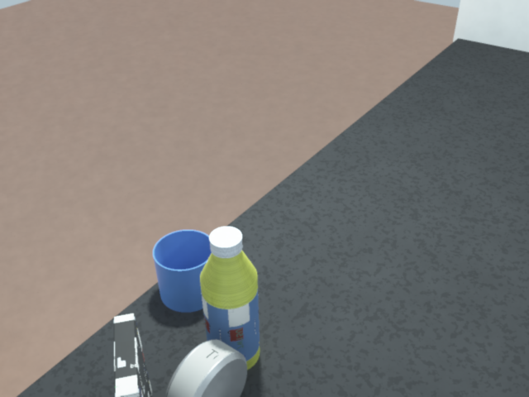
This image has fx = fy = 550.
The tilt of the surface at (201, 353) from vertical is 86 degrees.
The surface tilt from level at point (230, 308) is 89 degrees.
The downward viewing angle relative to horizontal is 36 degrees.
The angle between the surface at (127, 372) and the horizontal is 0 degrees.
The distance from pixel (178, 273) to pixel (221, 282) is 4.6 inches.
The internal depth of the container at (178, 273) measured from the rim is 2.6 inches.
